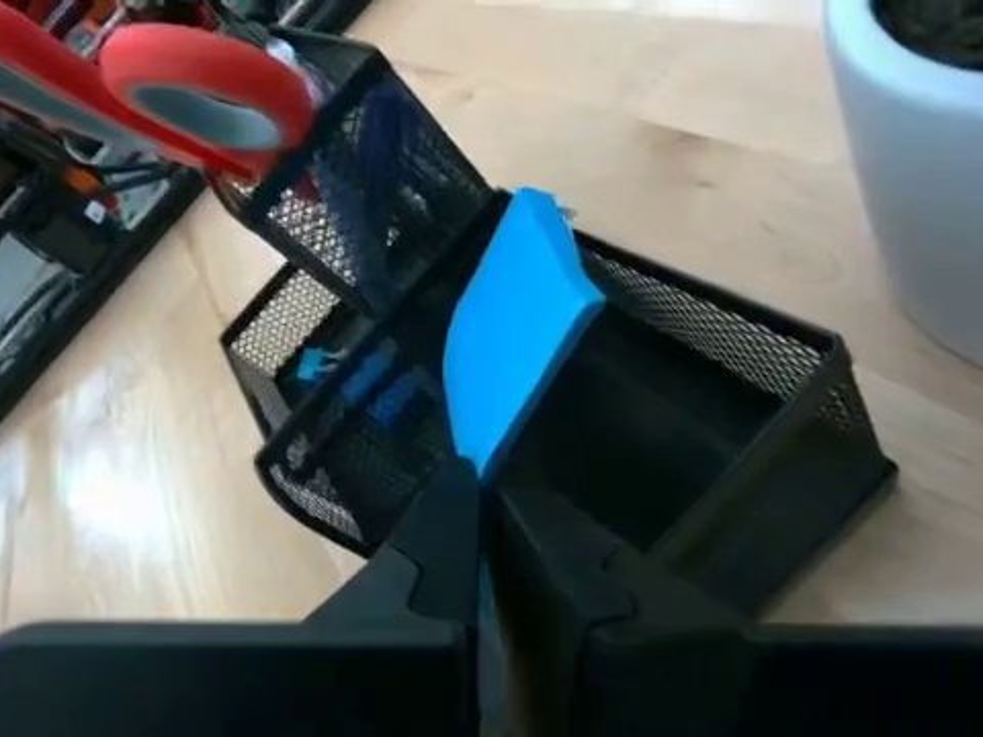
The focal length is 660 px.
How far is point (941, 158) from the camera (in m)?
0.10
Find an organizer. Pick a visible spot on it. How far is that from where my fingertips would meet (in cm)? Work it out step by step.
Where the fingertips would meet: pixel (478, 483), depth ≈ 10.9 cm
Organizer: pixel (365, 197), depth ≈ 16.6 cm
Forward = object depth − fingertip depth = 16.6 − 10.9 = 5.7 cm
Right of the fingertips ≈ -2.3 cm
Down from the fingertips ≈ -6.2 cm
Total distance = √(forward² + right² + down²) = √(5.7² + (-2.3)² + (-6.2)²) = 8.7 cm
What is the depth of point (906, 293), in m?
0.14
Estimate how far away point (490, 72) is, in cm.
33.5
